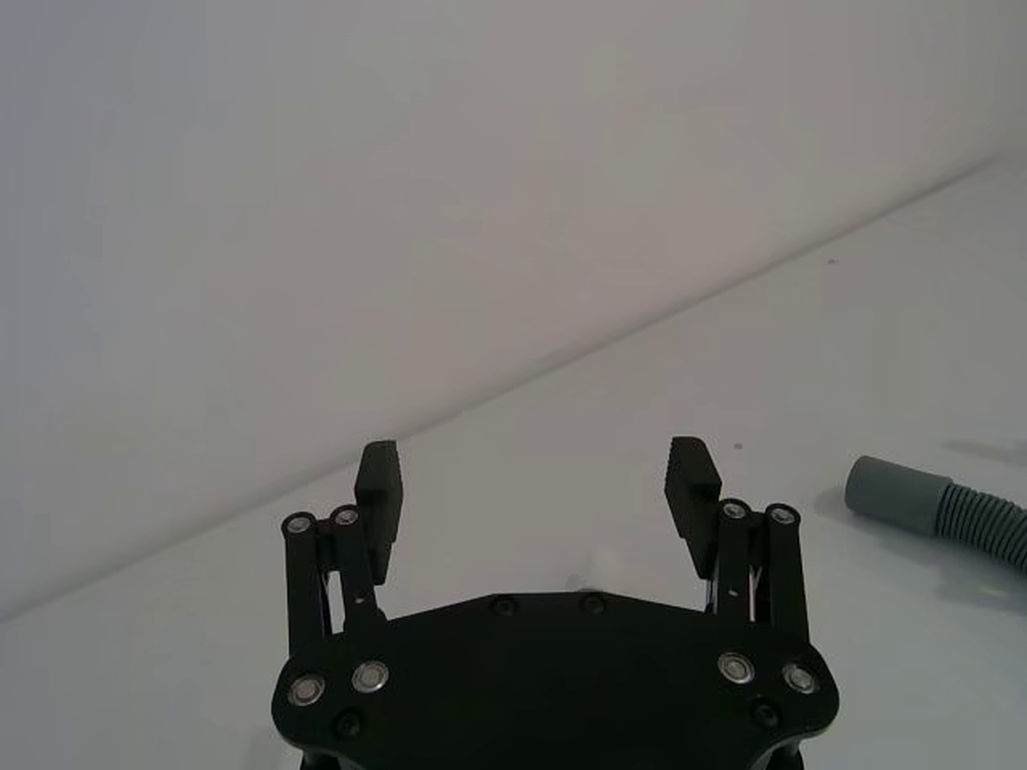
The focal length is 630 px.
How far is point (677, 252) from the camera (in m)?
0.525
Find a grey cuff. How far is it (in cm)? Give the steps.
Pixel: (888, 486)
Opposite edges: (888, 520), (902, 467)
Size in the image = sqrt((902 - 888)**2 + (520 - 467)**2) = 55 px
Actual size ~ 2.5 cm
Depth = focal length * actual size / size in the image = 630 * 2.5 / 55 = 28.6 cm
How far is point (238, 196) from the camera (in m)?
0.331
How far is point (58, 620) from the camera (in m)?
0.335
